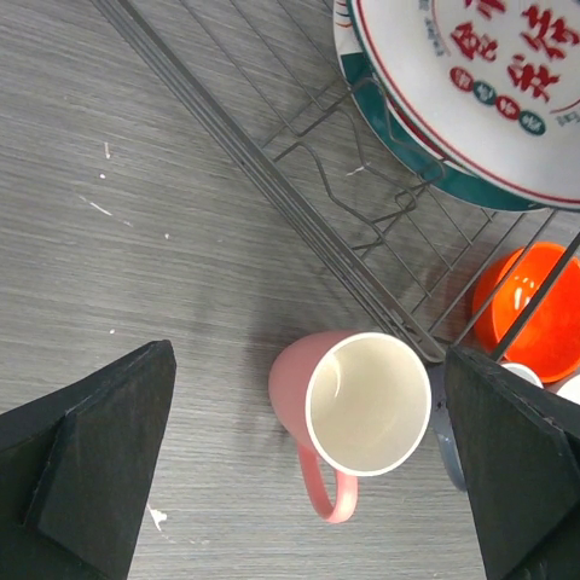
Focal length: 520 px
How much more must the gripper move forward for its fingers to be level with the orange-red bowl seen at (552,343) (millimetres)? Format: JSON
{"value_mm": 166}
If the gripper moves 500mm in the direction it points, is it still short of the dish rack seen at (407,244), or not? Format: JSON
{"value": false}
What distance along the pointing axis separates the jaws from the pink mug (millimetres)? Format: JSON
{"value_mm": 113}
